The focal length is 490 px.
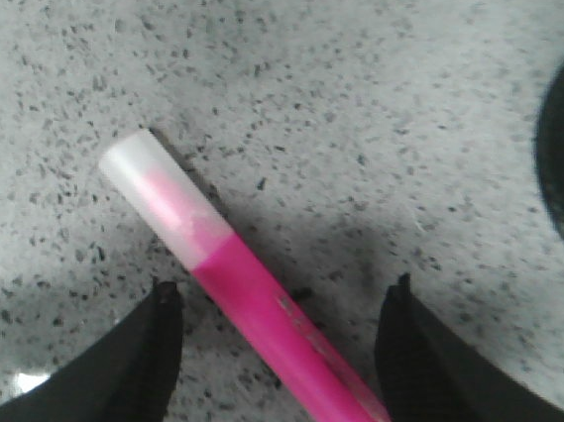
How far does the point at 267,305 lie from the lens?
12.1cm

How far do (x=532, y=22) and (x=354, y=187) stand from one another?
74 mm

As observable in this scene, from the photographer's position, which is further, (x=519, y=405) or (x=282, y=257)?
(x=282, y=257)

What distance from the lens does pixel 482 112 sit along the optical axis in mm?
141

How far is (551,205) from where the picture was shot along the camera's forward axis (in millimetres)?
142

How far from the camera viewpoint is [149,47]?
129 mm

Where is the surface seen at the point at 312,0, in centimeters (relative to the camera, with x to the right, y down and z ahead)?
(0.9, -5.9, 13.4)

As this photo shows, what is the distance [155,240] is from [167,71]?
0.148 feet

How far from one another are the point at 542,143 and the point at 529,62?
24 millimetres

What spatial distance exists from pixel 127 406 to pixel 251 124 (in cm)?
7.9

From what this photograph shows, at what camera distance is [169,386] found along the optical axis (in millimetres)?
105

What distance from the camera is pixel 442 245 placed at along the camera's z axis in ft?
0.46

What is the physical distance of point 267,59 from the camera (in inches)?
5.22

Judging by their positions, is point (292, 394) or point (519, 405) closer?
point (519, 405)

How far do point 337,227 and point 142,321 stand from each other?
6.2 centimetres

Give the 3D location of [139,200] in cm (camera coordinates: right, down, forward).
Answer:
(-3.5, -0.3, 11.9)

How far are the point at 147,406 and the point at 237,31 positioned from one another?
94mm

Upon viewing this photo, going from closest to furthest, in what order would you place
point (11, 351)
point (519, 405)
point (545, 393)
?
point (519, 405) → point (11, 351) → point (545, 393)

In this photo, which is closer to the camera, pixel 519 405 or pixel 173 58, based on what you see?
pixel 519 405

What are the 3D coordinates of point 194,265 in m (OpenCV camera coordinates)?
(-0.021, 0.013, 0.119)

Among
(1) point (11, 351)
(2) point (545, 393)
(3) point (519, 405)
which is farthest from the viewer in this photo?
(2) point (545, 393)

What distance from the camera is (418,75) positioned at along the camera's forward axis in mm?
138

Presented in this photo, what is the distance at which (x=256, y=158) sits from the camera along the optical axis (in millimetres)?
133
